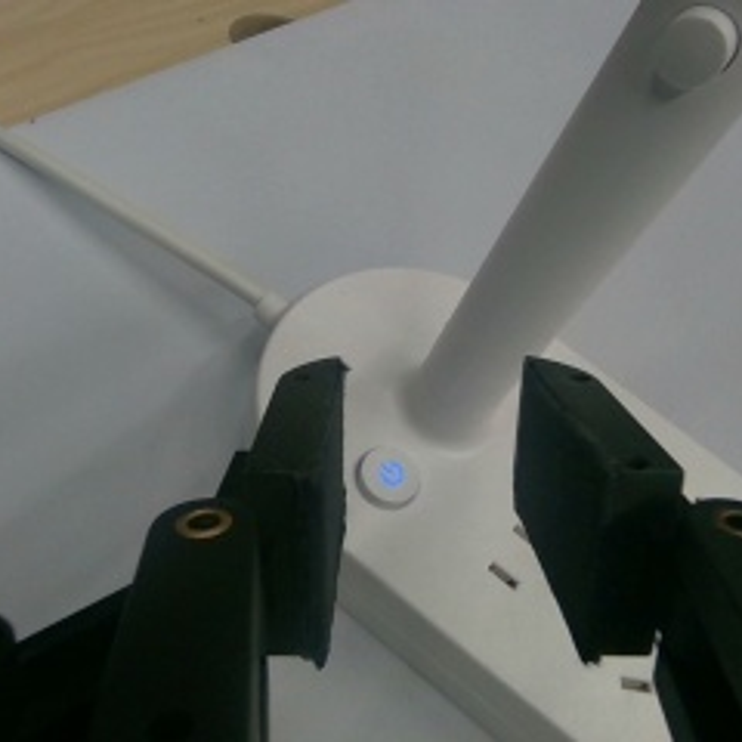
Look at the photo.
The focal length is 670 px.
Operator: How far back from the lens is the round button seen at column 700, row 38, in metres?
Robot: About 0.086 metres
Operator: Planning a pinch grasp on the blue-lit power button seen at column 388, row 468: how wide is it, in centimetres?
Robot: About 1.6 centimetres
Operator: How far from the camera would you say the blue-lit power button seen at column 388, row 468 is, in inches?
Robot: About 6.5 inches
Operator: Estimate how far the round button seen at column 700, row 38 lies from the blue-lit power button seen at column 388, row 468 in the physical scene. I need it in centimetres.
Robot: About 11.0 centimetres
